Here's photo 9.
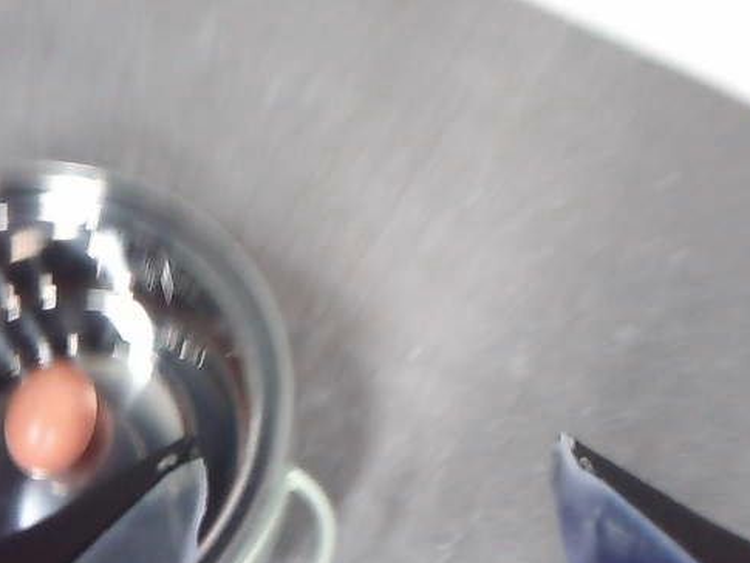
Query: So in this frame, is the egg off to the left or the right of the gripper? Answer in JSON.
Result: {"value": "left"}
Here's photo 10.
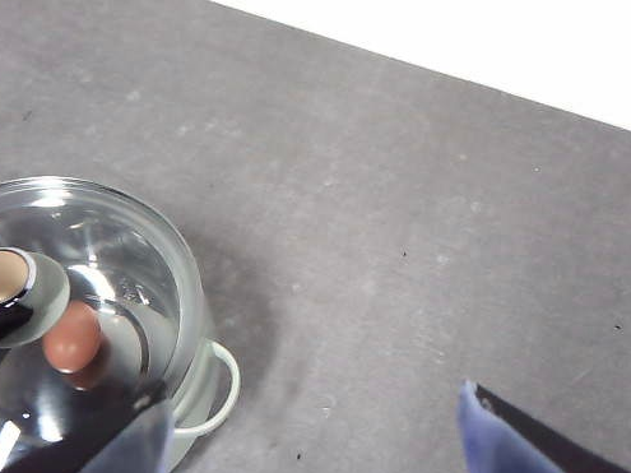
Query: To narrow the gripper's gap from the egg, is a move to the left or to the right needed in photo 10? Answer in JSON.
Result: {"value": "left"}
